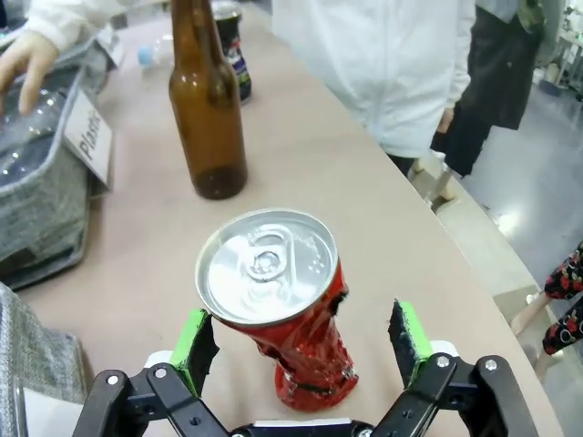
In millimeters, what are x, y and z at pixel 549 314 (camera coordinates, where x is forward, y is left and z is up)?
(1075, -1102, -379)

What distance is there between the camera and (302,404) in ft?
0.575

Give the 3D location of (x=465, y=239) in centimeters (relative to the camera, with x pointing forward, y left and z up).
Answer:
(134.5, -77.3, -6.2)

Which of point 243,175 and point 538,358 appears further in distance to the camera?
point 538,358

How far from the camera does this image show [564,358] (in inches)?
37.59

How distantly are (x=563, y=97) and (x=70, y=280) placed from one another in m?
4.326

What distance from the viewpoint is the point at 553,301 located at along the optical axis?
3.373ft

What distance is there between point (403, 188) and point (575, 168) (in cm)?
252.1

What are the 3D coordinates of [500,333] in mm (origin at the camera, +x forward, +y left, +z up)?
(215, -164, -85)

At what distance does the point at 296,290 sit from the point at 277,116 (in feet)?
1.060

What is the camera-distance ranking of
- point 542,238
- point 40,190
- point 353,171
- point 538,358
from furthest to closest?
point 542,238 → point 538,358 → point 353,171 → point 40,190

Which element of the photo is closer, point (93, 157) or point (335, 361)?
point (335, 361)

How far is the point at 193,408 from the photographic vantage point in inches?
3.04

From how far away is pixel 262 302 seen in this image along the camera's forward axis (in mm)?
108

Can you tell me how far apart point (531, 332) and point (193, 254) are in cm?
136.0

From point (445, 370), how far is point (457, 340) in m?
0.154

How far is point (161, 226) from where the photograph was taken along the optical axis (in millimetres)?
278

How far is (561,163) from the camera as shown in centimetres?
181.7

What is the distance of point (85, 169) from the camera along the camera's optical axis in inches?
10.88

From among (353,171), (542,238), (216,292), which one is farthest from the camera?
(542,238)

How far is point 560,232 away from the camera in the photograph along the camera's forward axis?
1385mm

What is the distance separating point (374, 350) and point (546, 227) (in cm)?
177.4

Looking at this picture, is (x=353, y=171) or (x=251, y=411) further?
(x=353, y=171)
